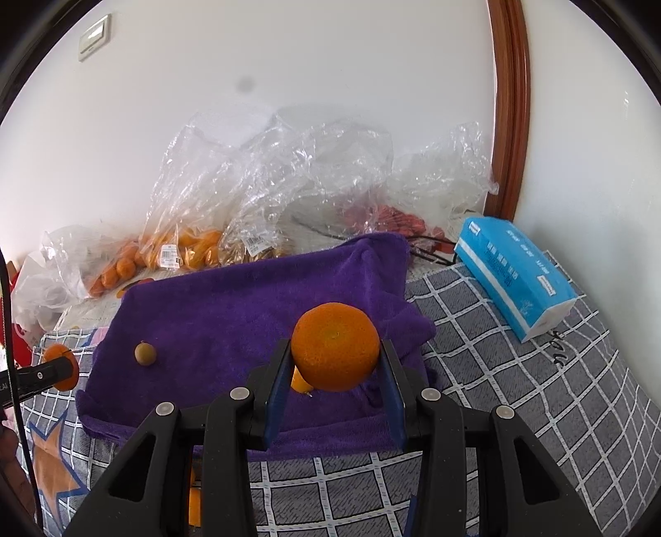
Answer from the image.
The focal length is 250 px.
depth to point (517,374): 18.0 centimeters
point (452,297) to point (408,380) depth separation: 17.7 centimeters
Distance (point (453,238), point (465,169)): 11.5 centimeters
